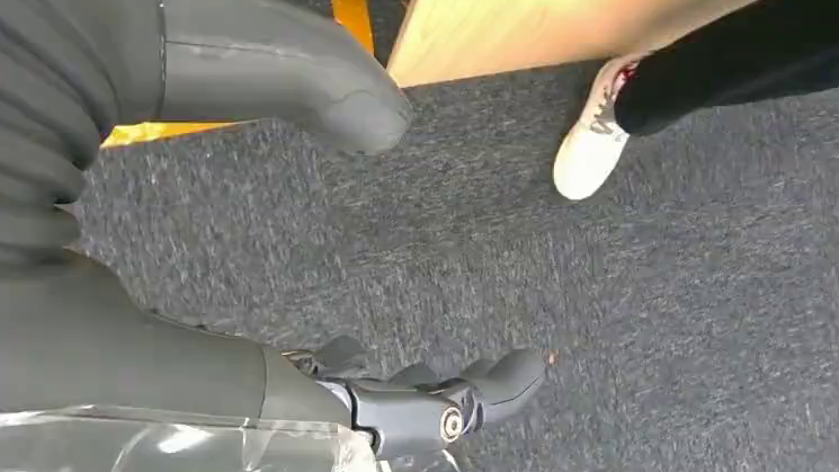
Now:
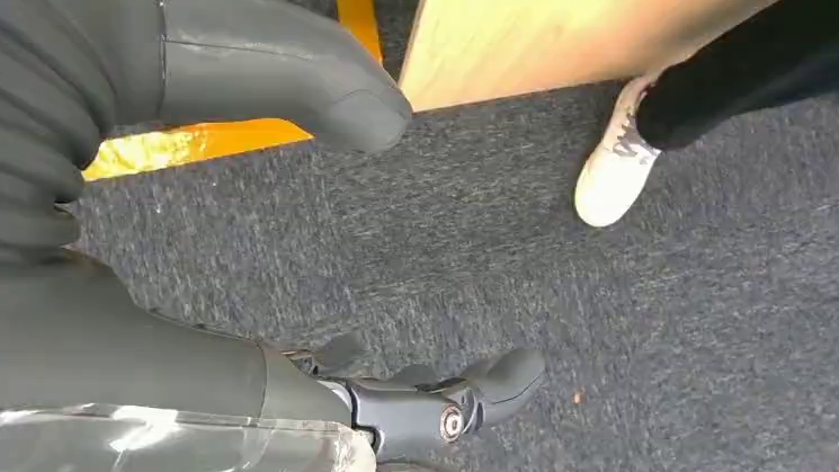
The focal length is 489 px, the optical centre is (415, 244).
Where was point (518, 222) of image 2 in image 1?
[500, 194]
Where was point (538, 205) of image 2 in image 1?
[519, 179]
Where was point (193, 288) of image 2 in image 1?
[188, 256]
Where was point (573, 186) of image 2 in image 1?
[552, 161]
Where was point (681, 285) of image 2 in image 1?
[649, 255]
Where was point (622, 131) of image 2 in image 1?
[599, 109]
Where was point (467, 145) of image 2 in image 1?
[453, 120]
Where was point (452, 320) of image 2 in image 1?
[437, 286]
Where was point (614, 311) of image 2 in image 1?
[587, 279]
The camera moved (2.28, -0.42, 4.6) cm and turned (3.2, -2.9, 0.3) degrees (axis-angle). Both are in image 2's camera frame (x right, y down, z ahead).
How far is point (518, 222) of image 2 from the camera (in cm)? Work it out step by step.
Same point in image 1: (500, 194)
Lens distortion: small
Corrected for the turn = (500, 194) rotated by (-3.2, 2.9, -0.3) degrees = (525, 221)
Shift in x = 525 − 518 = 7 px, too small to triangulate
Depth by eye ≈ 90.9 cm
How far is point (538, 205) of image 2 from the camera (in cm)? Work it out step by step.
Same point in image 1: (519, 179)
Lens distortion: small
Corrected for the turn = (519, 179) rotated by (-3.2, 2.9, -0.3) degrees = (544, 205)
Shift in x = 544 − 538 = 6 px, too small to triangulate
Depth by eye ≈ 91.6 cm
